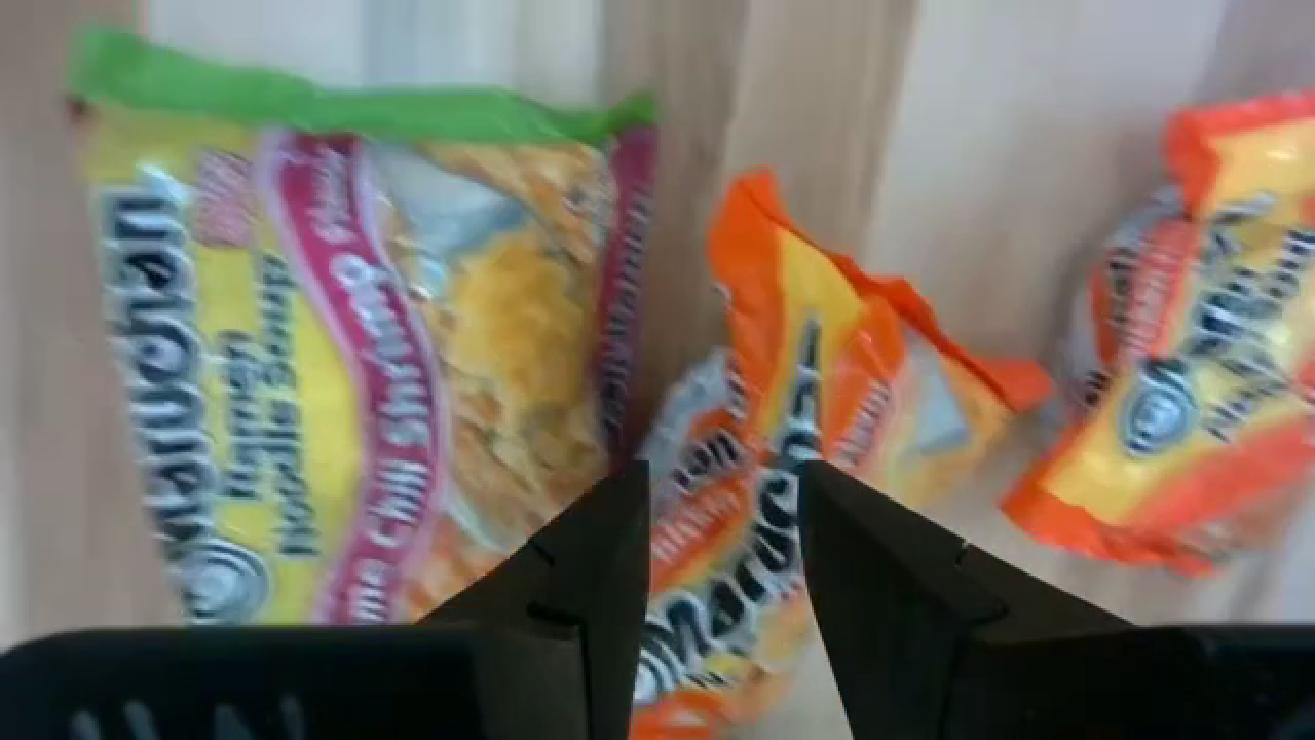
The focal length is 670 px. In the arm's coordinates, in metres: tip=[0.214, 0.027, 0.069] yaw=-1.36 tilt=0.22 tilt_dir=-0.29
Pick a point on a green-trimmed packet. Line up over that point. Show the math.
Green-trimmed packet: at (372, 350)
Where the gripper would land: (674, 404)
Gap right in the image ≈ -0.065 m
Gap up in the image ≈ 0.020 m
Image right, in the arm's axes = (cos(yaw), sin(yaw)) = (cos(-1.36), sin(-1.36)) = (0.209, -0.978)
Image up, in the arm's axes = (-sin(yaw), cos(yaw)) = (0.978, 0.209)
Move = gap right * image right + gap up * image up = -0.065 * (0.209, -0.978) + 0.020 * (0.978, 0.209) = (0.006, 0.068) m
New position = tip + move = (0.214, 0.027) + (0.006, 0.068) = (0.220, 0.095) m
Length of the move = sqrt(0.006^2 + 0.068^2) = 0.068 m
Already lined up (within 0.02 m)? 0.068 >= 0.02, so no
